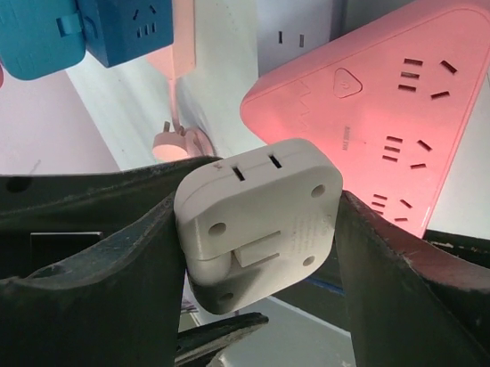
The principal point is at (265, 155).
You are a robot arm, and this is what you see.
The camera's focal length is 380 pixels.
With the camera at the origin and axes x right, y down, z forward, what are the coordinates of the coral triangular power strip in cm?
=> (5.1, -2.7, 18.1)
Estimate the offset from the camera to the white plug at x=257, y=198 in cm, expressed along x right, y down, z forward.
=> (-0.2, 1.3, 11.6)
